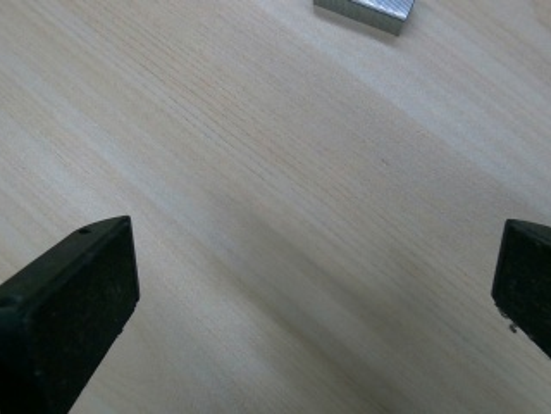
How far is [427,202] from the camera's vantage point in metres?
0.12

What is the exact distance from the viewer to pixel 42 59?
0.15 metres

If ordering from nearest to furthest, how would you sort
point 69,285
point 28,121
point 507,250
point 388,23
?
1. point 69,285
2. point 507,250
3. point 388,23
4. point 28,121

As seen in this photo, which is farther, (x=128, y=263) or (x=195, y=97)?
(x=195, y=97)

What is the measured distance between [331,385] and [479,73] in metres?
0.12

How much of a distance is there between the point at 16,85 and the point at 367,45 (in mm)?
139

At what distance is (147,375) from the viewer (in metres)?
0.13

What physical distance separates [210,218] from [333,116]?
5.7 cm

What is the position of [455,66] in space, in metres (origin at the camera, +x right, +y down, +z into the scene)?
(0.062, -0.049, 0.128)

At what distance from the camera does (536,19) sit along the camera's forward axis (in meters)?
0.12

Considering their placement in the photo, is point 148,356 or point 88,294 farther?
point 148,356

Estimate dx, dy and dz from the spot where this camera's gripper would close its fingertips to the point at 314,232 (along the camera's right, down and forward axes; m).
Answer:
(0.003, 0.002, 0.018)

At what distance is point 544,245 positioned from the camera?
0.239 ft

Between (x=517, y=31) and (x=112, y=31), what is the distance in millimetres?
148

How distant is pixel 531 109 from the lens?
123 mm

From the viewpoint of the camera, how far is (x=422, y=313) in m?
0.12

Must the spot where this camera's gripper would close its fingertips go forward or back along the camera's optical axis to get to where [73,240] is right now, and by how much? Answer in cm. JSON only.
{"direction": "back", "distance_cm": 3.7}

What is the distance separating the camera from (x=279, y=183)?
0.13 metres

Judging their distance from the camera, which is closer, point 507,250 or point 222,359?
point 507,250

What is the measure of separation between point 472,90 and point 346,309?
3.39 inches

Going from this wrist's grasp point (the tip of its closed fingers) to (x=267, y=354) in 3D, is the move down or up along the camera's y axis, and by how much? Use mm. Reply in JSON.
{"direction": "down", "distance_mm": 44}

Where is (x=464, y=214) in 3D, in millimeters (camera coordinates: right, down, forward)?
(63, 3, 123)

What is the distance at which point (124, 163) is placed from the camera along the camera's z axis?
142 mm

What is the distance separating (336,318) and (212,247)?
0.05 m

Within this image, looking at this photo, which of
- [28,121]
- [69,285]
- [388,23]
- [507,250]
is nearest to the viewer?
[69,285]

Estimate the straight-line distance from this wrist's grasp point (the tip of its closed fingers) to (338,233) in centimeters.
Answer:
2.0

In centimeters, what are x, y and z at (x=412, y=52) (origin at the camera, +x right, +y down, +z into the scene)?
(4.8, -5.4, 13.0)
